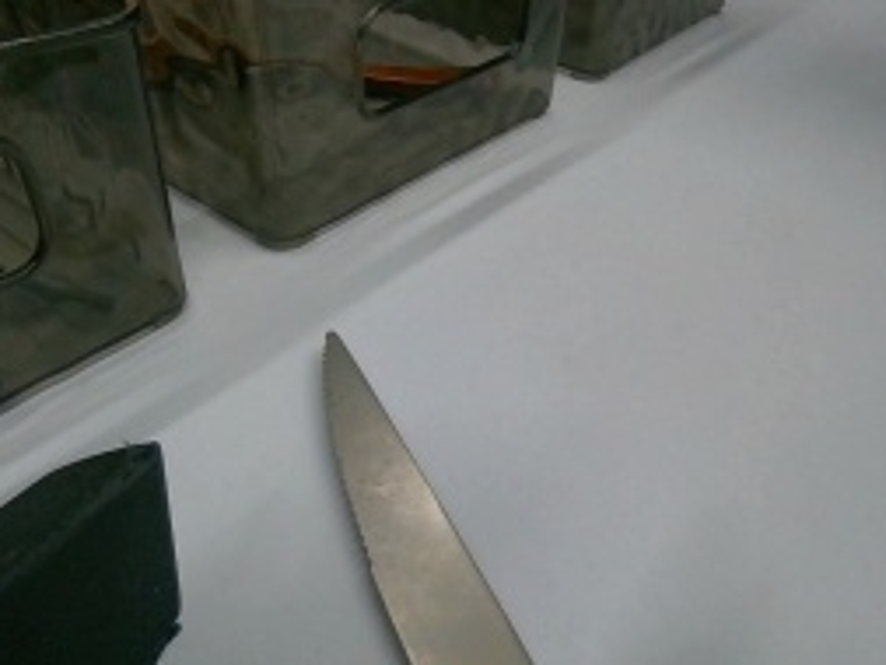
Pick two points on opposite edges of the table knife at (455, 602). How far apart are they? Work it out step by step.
Physical span: about 2.2 cm
Endpoints: (395, 638), (489, 582)
Span in pixels = sqrt((489 - 395)^2 + (638 - 582)^2) = 109 px
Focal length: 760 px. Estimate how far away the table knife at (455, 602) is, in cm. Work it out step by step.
Distance = focal length * physical span / span in pixels = 760 * 2.2 / 109 = 15.3 cm
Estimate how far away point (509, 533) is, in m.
0.17
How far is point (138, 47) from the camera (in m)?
0.16
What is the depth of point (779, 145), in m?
0.31
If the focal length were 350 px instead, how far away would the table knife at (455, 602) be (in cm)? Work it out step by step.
Distance = focal length * physical span / span in pixels = 350 * 2.2 / 109 = 7.1 cm
